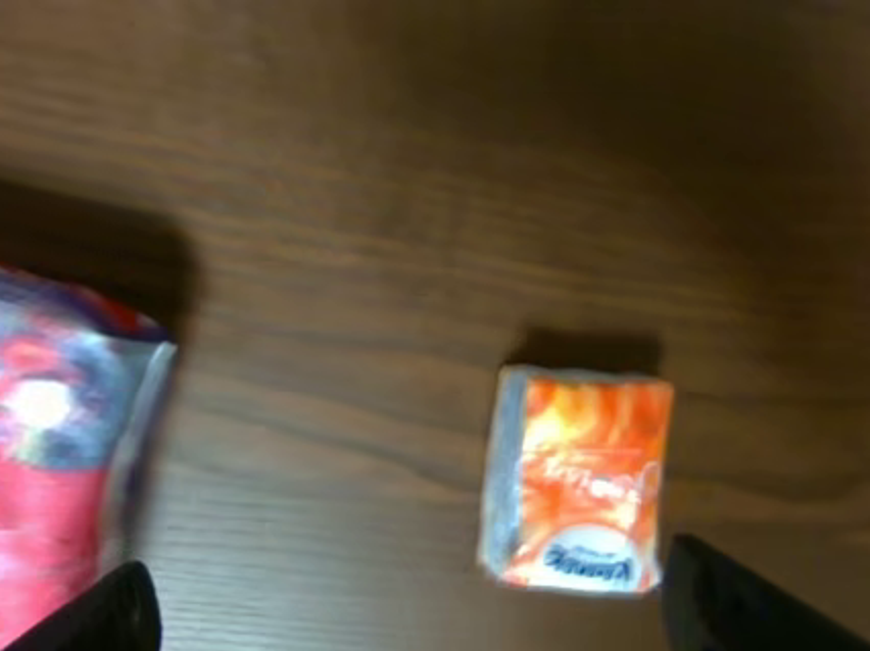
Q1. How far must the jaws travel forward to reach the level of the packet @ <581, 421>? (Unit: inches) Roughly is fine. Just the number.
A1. 4

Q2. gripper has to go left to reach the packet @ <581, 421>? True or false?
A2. False.

